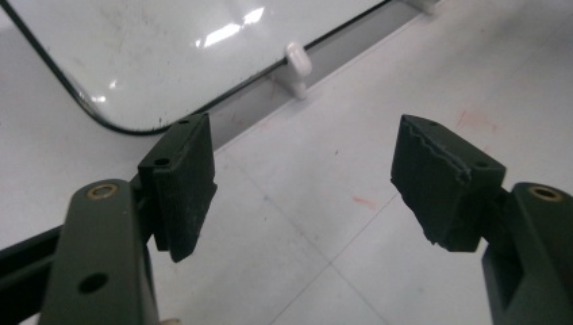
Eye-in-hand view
1. distance from the surface at column 500, row 48 to the surface at column 23, row 15?
around 331 mm
2. distance from the surface at column 550, row 161 to the surface at column 126, row 161?
around 277 mm
3. distance from the surface at column 391, row 114 to the surface at column 495, row 264?
around 152 mm
4. Note to self: check how much farther the surface at column 126, row 161 is from the camera than the surface at column 495, row 264.
around 106 mm
5. From where the camera sits, does the surface at column 391, row 114 lie nearer than the surface at column 23, row 15? Write 1 for yes and 0 for no.
0
